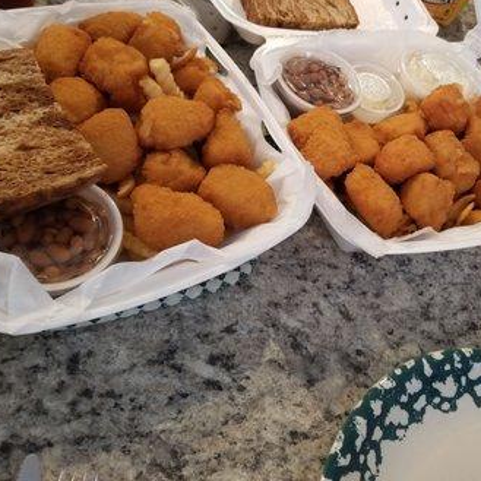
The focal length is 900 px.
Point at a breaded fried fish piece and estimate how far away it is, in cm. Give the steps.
Position in the image: (174, 218)
Endpoints: (132, 206), (222, 230)
Apparent size = √((222 − 132)² + (230 − 206)²) = 93 px
True size ≈ 5.7 cm
Depth = focal length × true size ÷ apparent size = 900 × 5.7 ÷ 93 = 55.2 cm
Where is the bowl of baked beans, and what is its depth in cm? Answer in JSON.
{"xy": [63, 239], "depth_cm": 52.9}
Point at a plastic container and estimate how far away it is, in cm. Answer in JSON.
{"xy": [111, 243], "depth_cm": 54.1}
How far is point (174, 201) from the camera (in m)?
0.559
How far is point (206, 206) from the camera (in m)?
0.565
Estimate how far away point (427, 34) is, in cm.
78.9
